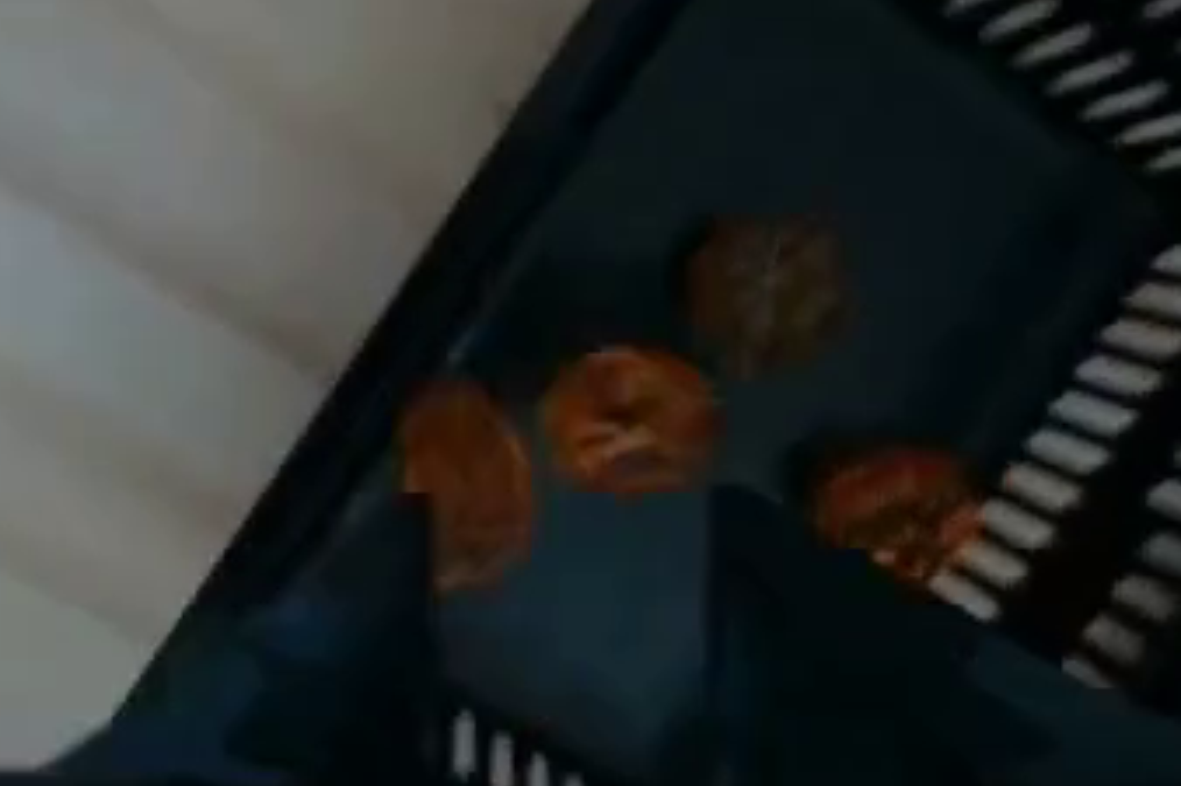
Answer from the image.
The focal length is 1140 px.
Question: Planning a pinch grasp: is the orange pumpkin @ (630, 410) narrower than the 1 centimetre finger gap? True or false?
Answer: False

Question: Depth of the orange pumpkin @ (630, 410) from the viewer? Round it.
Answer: 17 centimetres

